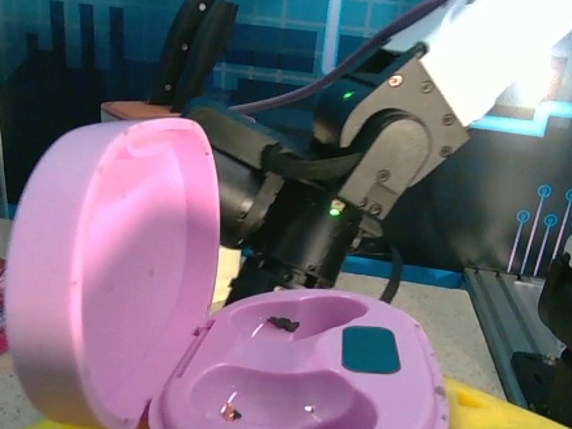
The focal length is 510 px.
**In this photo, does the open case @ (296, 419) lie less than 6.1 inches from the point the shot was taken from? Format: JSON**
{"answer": true}

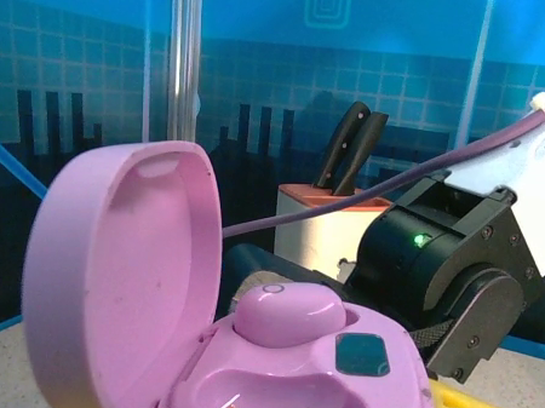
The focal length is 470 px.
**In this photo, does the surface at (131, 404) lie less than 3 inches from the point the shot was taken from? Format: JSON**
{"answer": true}

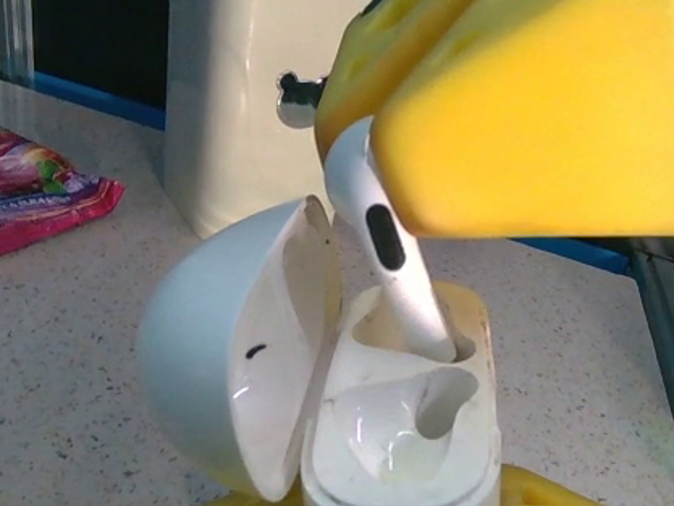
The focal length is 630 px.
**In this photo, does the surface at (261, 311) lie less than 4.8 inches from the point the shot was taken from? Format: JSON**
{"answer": true}

